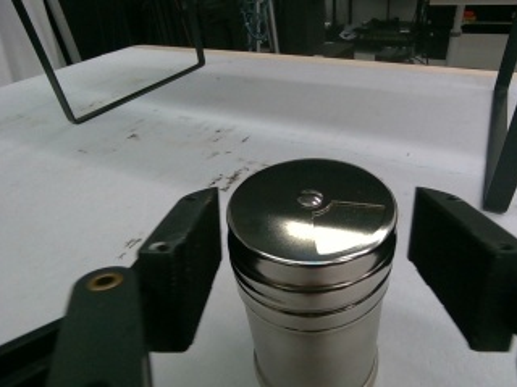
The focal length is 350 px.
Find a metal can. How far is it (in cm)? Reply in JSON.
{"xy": [314, 213], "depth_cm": 6.9}
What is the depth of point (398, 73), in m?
0.392
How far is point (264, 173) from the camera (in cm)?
8.1
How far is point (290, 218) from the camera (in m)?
0.069
